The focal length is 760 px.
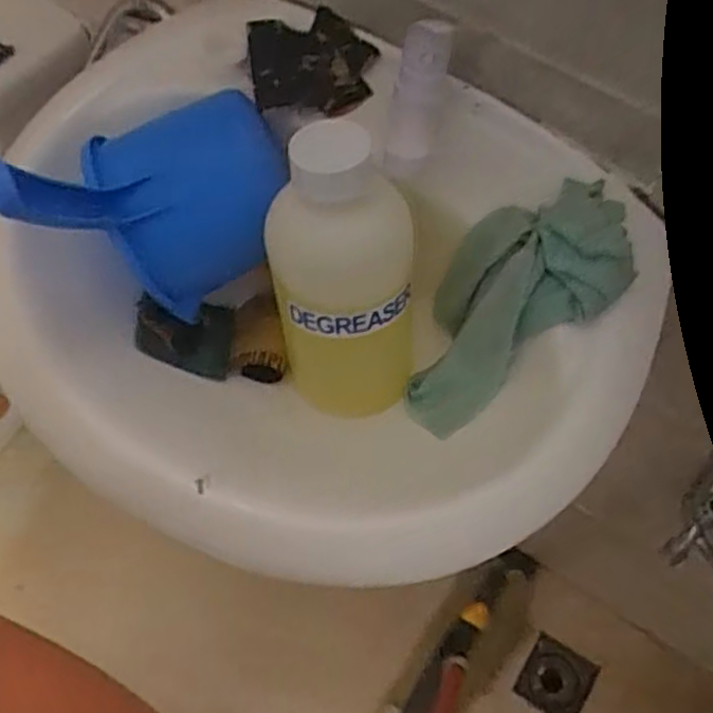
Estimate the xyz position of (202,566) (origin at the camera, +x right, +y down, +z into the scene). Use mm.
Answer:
(-247, 336, 1211)

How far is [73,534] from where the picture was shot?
47.59 inches

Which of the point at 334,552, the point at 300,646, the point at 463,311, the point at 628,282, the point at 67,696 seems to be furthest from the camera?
the point at 300,646

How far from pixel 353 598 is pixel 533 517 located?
0.79 m

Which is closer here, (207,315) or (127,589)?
(207,315)

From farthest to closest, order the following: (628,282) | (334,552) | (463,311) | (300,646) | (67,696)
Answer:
(300,646)
(463,311)
(628,282)
(334,552)
(67,696)

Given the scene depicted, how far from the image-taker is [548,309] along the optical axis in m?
0.52

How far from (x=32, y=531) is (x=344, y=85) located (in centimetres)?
93.2

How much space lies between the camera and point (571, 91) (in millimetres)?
531

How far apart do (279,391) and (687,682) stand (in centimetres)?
88.9

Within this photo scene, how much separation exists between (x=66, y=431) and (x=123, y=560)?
2.684 ft

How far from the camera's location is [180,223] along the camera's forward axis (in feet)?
1.69

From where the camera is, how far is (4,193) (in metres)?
0.38

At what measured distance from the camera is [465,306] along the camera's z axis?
1.845 feet

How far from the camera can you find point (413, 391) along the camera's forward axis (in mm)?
582

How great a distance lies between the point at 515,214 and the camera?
0.53 metres

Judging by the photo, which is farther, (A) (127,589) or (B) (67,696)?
(A) (127,589)

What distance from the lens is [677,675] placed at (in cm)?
112.7

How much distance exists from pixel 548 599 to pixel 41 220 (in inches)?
39.62

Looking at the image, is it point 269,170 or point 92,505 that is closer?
point 269,170

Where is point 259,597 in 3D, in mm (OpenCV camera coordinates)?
(-154, 384, 1205)

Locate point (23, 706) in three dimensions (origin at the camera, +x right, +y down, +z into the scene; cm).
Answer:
(-14.7, 15.5, 33.4)

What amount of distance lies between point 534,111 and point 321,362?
0.26 meters
